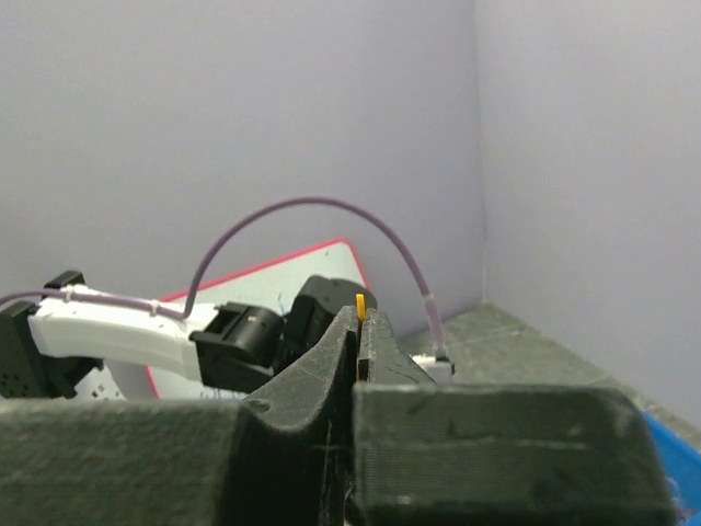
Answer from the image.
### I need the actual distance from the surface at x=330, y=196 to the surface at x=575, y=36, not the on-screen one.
49.9 centimetres.

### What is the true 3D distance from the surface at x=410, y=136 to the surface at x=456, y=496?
96.2 centimetres.

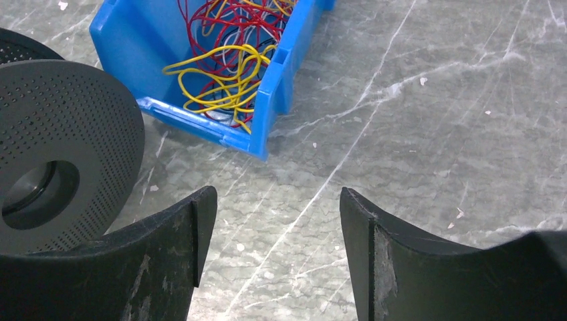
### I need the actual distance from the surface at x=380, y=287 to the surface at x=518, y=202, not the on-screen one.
29.7 centimetres.

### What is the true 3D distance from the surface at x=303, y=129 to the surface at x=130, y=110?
16.8 centimetres.

